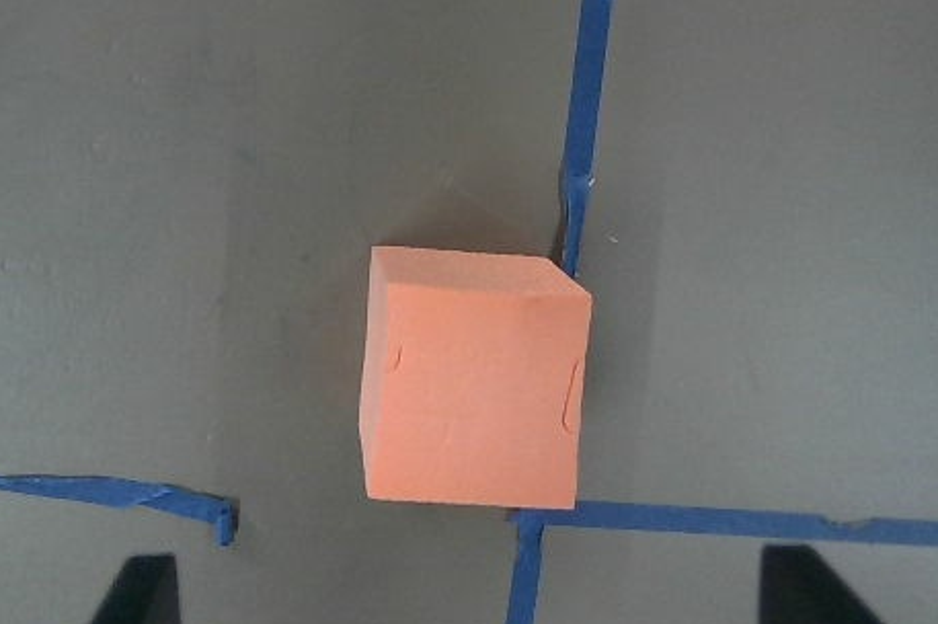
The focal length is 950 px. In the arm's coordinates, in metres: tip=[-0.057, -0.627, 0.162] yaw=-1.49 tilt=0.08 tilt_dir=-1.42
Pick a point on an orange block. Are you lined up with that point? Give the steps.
Orange block: at (477, 337)
Going straight down, the gripper lands at: (408, 401)
Gap right in the image ≈ 0.018 m
Gap up in the image ≈ 0.018 m
Image right, in the arm's axes = (cos(yaw), sin(yaw)) = (cos(-1.49), sin(-1.49)) = (0.081, -0.997)
Image up, in the arm's axes = (-sin(yaw), cos(yaw)) = (0.997, 0.081)
Move = gap right × image right + gap up × image up = 0.018 × (0.081, -0.997) + 0.018 × (0.997, 0.081) = (0.019, -0.016) m
Goal = tip + move = (-0.057, -0.627) + (0.019, -0.016) = (-0.038, -0.643) m
Distance to move = √(0.019² + (-0.016)²) = 0.025 m
Lined up (within 0.02 m)? 0.025 ≥ 0.02, so no
